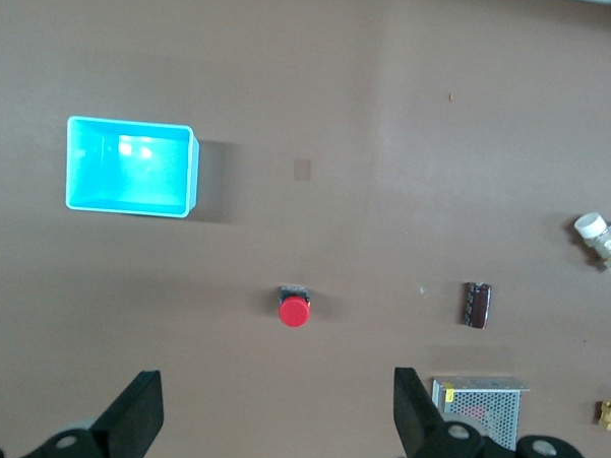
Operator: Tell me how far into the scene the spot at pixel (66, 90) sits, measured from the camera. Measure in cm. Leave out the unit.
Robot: 51.7
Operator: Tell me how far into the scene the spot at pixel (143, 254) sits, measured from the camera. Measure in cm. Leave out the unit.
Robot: 54.3
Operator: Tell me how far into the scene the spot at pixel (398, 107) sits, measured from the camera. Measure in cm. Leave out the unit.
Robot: 54.5
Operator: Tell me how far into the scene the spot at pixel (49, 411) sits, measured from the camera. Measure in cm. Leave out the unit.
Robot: 55.6
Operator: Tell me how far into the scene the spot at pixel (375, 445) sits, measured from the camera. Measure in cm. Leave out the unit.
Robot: 59.1
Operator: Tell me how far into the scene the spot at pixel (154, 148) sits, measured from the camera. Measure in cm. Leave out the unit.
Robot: 53.0
